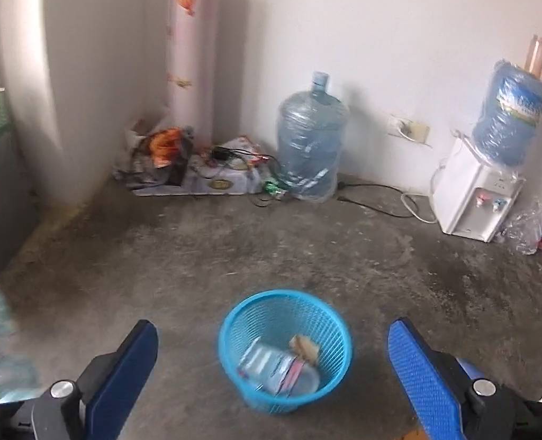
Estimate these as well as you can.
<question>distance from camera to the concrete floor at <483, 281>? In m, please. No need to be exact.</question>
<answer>~1.04 m</answer>
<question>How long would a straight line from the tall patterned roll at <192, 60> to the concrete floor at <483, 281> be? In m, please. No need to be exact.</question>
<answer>~1.38 m</answer>
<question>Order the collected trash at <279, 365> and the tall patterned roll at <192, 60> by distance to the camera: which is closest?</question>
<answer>the collected trash</answer>
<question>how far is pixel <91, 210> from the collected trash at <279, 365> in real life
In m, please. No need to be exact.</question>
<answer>~0.97 m</answer>
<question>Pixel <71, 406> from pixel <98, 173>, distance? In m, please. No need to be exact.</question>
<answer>~1.36 m</answer>
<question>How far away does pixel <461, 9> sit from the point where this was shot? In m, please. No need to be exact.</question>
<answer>~0.91 m</answer>
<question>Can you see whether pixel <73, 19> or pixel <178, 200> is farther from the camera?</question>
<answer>pixel <178, 200></answer>
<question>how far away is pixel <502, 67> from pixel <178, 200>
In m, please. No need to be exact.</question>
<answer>~1.34 m</answer>
